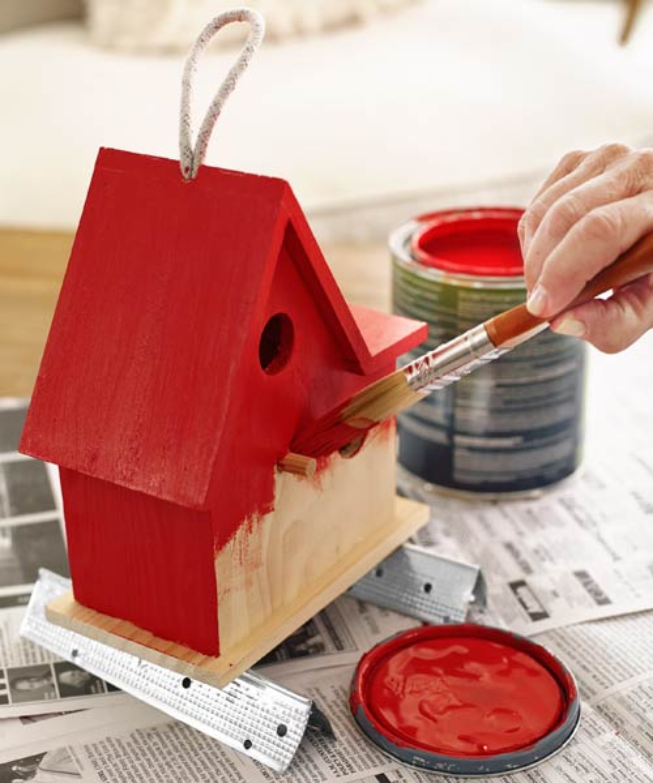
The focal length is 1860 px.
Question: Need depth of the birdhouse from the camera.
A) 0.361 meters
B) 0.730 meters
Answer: B

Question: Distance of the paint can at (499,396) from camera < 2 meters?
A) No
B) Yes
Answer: B

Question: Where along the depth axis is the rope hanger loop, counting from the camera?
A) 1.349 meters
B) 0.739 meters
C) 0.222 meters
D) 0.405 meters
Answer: B

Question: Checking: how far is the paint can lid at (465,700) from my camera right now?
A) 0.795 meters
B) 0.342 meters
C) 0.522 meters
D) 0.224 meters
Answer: A

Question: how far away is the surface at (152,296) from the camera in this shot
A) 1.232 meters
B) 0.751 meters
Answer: B

